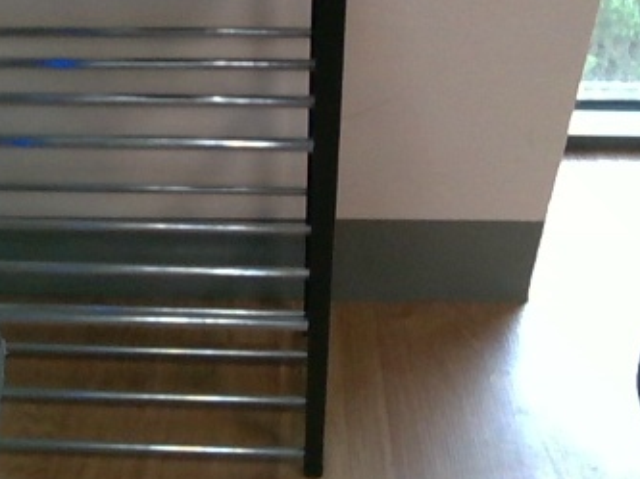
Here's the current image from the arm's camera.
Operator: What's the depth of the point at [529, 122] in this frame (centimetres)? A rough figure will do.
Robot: Estimated at 76 centimetres.
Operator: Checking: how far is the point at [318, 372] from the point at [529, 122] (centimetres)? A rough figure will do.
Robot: About 32 centimetres, straight-line.
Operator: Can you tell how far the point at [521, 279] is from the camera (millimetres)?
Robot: 902 millimetres or so.
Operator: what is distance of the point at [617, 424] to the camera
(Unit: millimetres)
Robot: Looks like 792 millimetres.
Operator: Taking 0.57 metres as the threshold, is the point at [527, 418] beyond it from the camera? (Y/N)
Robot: Y
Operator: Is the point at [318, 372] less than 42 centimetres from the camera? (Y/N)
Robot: N
